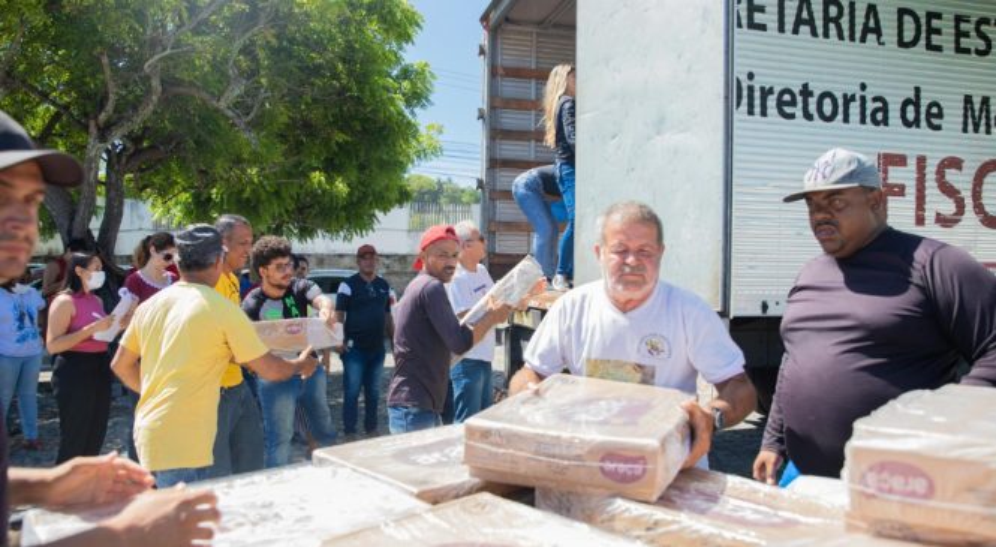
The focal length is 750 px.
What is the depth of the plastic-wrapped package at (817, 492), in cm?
175.0
